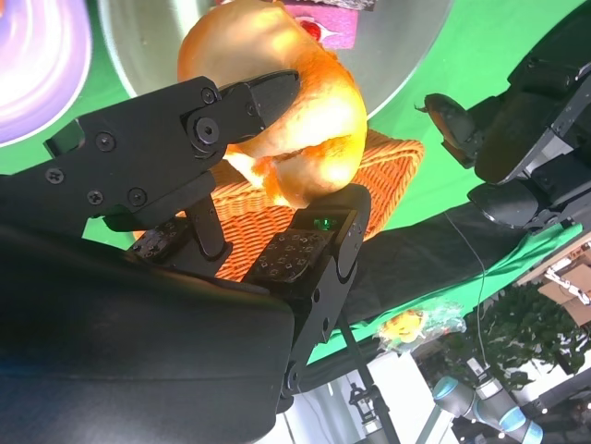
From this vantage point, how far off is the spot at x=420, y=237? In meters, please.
~1.057 m
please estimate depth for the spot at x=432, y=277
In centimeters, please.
~100.6 cm
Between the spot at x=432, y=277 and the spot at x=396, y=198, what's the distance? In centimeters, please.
~65.0 cm
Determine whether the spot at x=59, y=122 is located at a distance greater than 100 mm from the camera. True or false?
true
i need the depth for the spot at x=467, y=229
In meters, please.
~1.072 m
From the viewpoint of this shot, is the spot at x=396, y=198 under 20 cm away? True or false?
false
